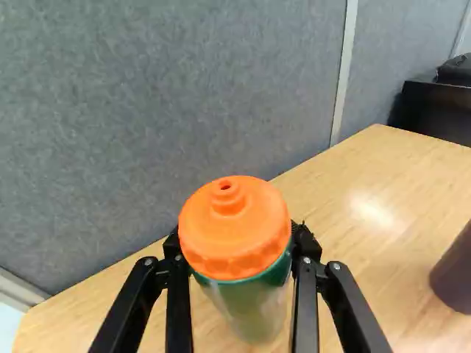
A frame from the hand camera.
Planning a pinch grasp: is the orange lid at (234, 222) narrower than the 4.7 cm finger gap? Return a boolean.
False
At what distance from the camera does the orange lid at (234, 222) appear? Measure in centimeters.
9.3
